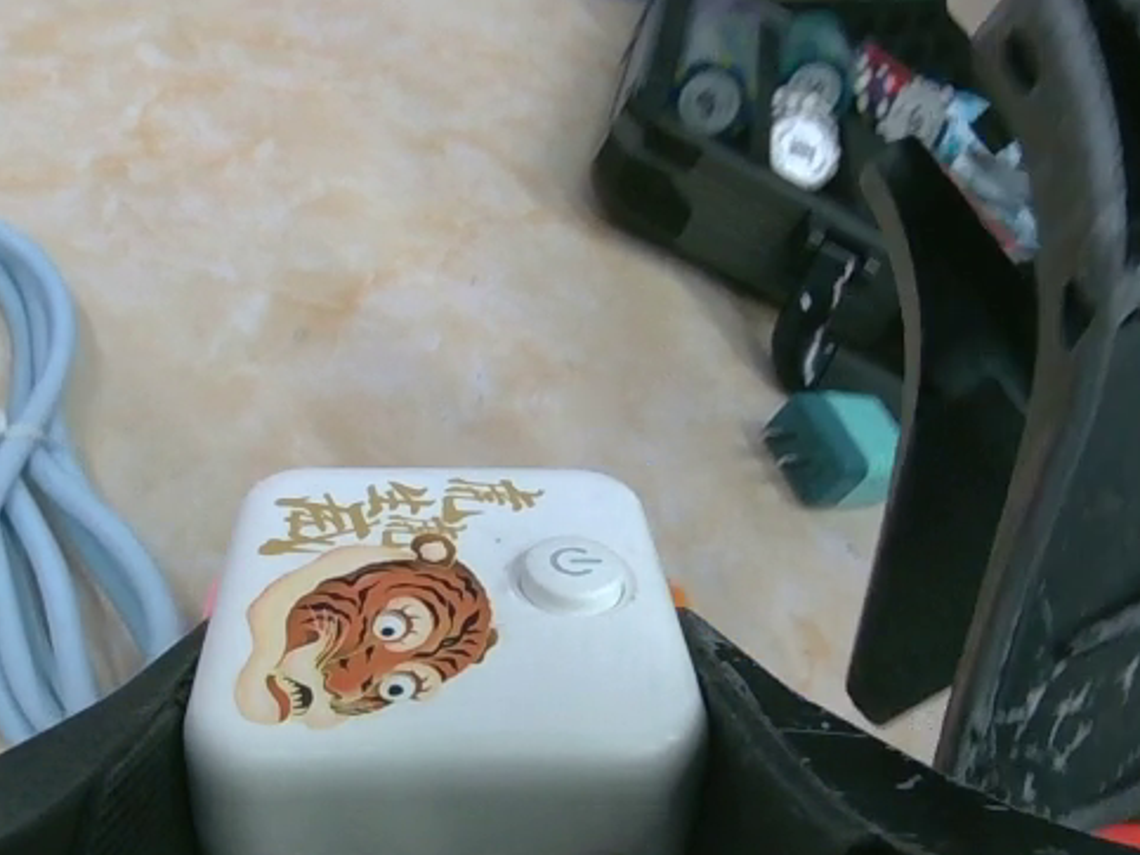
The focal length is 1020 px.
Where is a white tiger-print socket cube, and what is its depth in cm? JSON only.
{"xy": [449, 705], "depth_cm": 10.5}
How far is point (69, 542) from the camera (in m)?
0.26
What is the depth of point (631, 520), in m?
0.13
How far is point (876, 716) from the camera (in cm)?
21.6
